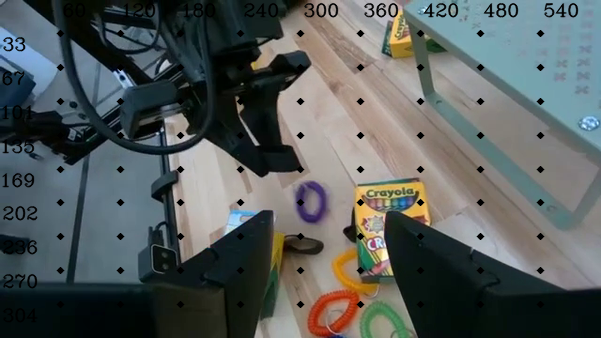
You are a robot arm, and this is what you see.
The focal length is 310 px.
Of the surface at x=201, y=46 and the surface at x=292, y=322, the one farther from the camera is the surface at x=292, y=322.
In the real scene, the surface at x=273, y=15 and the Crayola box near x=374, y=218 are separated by 208 millimetres, point to point.
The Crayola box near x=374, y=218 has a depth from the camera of 312 millimetres.
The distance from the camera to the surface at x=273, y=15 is 231 millimetres.
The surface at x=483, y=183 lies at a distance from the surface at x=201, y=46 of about 303 millimetres.
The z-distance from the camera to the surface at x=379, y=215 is 312 millimetres.
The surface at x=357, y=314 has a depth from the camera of 309 millimetres.
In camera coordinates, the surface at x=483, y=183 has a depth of 320 millimetres.
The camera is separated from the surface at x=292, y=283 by 356 millimetres.
